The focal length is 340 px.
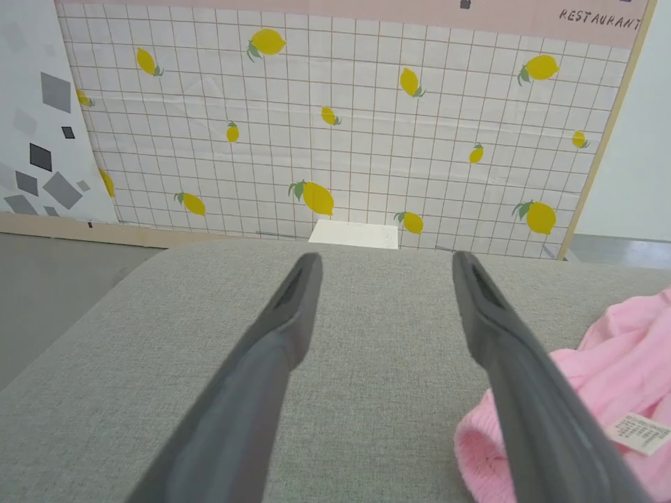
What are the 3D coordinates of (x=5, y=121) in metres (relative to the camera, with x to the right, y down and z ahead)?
(-0.847, -0.335, 0.917)

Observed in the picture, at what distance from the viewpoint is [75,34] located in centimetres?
78.3

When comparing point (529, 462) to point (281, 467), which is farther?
point (281, 467)

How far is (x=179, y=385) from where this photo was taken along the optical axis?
10.01 inches

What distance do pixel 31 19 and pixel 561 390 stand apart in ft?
3.785

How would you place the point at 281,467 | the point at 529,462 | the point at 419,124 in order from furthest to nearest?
the point at 419,124
the point at 281,467
the point at 529,462

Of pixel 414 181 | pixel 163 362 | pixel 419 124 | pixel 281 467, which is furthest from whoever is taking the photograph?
pixel 414 181

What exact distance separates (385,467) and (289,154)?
2.545 ft

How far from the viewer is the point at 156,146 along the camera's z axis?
2.962 ft

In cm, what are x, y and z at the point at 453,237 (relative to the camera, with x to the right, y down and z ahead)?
(32.6, -3.9, 92.0)

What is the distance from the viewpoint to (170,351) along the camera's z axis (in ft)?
0.936

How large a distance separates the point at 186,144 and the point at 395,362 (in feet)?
2.743

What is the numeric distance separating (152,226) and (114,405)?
2.952 feet

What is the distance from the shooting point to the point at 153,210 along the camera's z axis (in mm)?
1012

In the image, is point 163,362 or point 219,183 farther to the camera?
point 219,183

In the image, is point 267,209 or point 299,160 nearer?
point 299,160

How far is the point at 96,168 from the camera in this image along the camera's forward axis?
959mm

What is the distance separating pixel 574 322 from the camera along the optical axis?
11.40 inches

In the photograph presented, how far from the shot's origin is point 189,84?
809 millimetres

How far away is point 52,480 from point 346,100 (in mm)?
768

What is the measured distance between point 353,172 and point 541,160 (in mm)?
462

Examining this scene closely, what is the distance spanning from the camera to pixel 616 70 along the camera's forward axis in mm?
655

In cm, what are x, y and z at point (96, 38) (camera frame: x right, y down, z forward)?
(-53.4, -47.7, 78.2)
